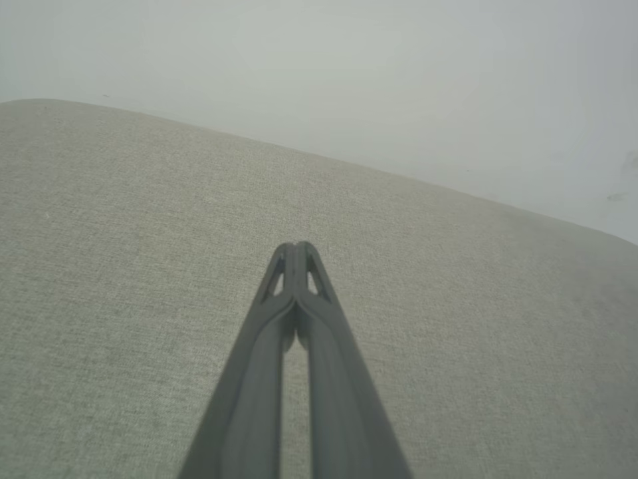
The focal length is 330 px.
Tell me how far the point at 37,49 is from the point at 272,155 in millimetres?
539

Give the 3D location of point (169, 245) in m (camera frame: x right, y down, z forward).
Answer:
(-0.114, 0.005, 0.245)

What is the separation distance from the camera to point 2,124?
32.4cm

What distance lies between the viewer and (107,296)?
20.1 centimetres

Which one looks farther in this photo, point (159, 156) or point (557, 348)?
point (159, 156)

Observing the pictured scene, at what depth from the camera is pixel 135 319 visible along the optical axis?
19.5 centimetres

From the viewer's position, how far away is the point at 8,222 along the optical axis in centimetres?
22.1

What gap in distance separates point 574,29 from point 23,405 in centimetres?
82.4

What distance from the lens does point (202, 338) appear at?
0.655ft

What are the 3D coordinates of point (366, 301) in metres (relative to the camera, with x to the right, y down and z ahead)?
(0.037, 0.048, 0.261)

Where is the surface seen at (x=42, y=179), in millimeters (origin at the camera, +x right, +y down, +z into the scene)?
(-238, -52, 265)

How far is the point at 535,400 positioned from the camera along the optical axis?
240 millimetres

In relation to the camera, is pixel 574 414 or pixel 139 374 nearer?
pixel 139 374

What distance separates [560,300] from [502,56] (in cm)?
45.4

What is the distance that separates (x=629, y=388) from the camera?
273mm

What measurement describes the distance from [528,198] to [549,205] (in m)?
0.06

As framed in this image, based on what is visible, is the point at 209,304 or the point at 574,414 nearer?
the point at 209,304

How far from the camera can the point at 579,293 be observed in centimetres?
35.7

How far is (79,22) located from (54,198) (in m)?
0.50

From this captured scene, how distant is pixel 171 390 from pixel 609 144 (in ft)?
2.88

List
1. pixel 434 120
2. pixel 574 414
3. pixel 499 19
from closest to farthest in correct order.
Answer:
pixel 574 414 → pixel 499 19 → pixel 434 120

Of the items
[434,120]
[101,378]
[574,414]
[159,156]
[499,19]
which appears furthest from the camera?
[434,120]

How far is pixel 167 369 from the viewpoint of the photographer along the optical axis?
0.18 metres
